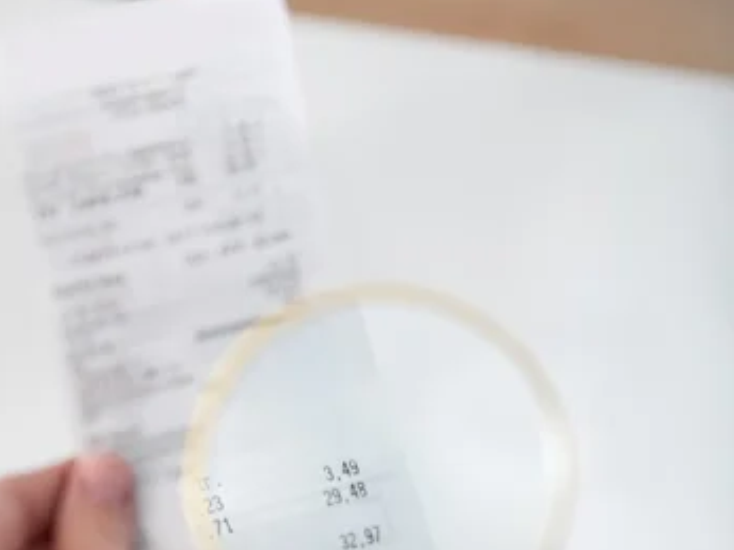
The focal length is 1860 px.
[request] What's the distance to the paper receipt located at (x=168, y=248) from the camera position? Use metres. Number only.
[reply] 0.434
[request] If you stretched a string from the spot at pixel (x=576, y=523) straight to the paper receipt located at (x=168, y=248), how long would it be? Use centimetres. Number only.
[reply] 12.6
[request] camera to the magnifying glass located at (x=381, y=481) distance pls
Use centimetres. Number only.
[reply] 44.5
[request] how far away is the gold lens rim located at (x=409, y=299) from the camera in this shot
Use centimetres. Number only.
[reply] 45.7
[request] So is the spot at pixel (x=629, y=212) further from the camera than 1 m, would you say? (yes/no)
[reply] No
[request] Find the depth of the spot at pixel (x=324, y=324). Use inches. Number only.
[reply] 17.5
